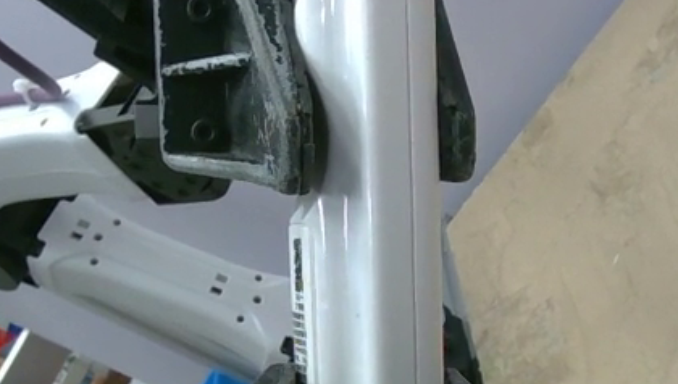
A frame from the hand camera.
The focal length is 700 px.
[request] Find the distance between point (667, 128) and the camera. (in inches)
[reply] 19.4
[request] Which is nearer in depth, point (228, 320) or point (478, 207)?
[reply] point (228, 320)
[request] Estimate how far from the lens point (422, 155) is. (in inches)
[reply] 4.7
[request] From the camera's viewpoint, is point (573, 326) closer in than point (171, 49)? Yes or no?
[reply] No
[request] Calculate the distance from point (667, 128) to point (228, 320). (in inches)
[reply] 13.4
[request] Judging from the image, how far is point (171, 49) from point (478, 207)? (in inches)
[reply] 22.7
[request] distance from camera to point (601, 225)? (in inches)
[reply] 19.7
